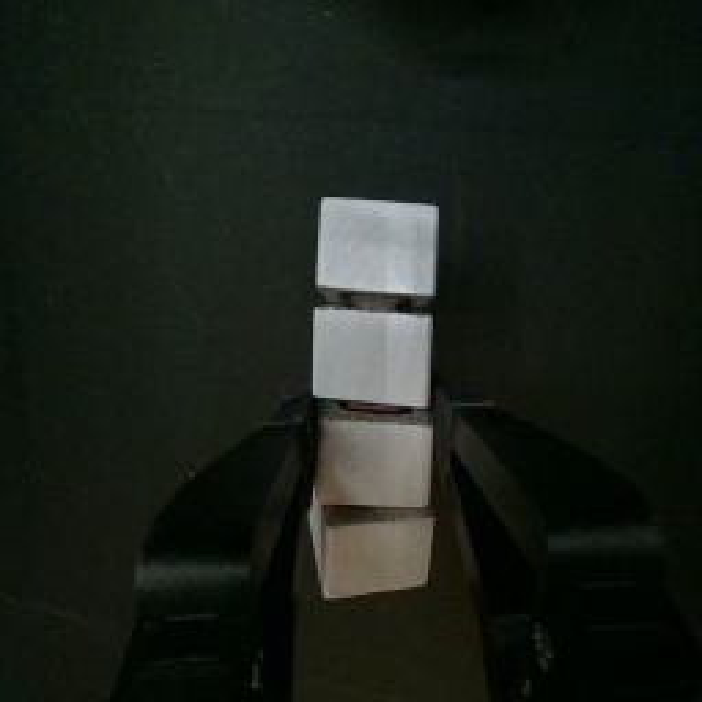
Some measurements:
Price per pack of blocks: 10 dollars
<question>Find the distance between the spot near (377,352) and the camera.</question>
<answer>About 12.1 cm.</answer>
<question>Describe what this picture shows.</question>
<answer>A row of four pale blocks lines up between the two black fingers of a gripper, against a dark surface.</answer>
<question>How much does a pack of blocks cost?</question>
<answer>A pack of blocks costs 10 dollars.</answer>
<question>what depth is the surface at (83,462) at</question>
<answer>Somewhere near 20.7 cm.</answer>
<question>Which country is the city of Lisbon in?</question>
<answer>Lisbon is in Portugal.</answer>
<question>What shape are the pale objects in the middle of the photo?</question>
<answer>They are box-shaped, like small cubes.</answer>
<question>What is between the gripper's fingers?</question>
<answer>Pale blocks in a row</answer>
